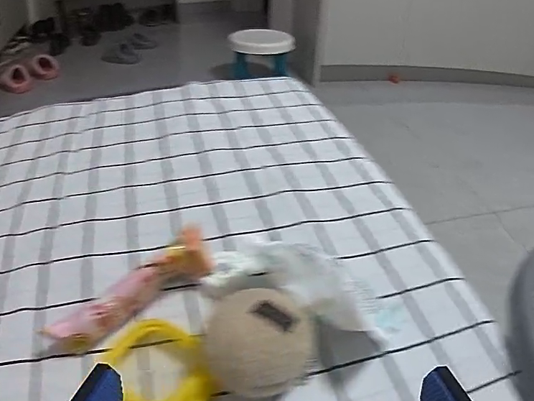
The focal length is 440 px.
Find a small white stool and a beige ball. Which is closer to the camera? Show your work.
Small white stool: pixel (245, 42), depth ~ 155.5 cm
Beige ball: pixel (258, 335), depth ~ 23.9 cm
Compare the depths: 23.9 < 155.5
Closer: beige ball
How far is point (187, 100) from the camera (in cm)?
56.1
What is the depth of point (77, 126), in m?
0.507
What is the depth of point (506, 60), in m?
1.867
